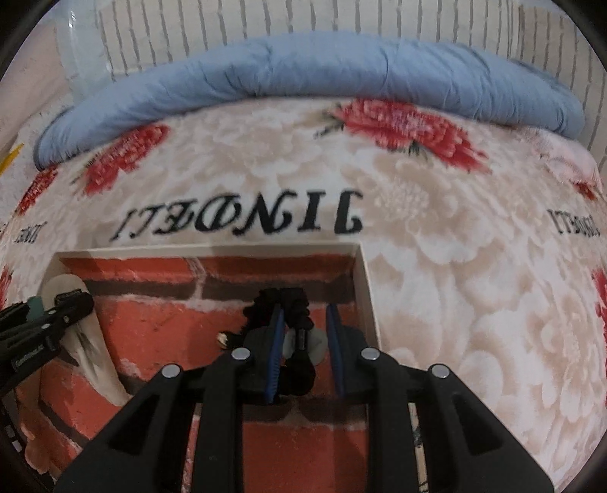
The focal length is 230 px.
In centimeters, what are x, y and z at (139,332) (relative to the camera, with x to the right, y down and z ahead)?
(-12.8, 6.5, 14.0)

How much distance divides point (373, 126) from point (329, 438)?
0.388 m

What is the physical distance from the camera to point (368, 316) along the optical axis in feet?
0.418

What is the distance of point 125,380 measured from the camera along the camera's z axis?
115mm

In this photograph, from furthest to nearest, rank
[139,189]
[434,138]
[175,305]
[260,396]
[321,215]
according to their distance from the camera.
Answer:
[434,138]
[139,189]
[321,215]
[175,305]
[260,396]

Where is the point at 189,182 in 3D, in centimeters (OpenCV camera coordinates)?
(-13.9, -8.0, 25.0)

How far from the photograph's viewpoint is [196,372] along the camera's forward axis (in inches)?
2.67

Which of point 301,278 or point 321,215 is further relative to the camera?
point 321,215

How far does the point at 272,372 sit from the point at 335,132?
1.064 ft

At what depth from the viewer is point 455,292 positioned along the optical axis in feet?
0.500

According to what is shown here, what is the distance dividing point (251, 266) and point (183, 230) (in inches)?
3.65

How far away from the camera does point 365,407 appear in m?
0.112

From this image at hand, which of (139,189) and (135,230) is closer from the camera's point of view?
(135,230)

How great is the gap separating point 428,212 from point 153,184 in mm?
329

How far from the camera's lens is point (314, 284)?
0.540 ft

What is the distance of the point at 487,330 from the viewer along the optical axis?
0.128 metres

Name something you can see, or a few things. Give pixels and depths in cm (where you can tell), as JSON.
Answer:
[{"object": "black bracelet", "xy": [281, 303]}, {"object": "small metal bell", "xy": [222, 338], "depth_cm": 13.2}]

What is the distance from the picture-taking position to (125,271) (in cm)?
16.9
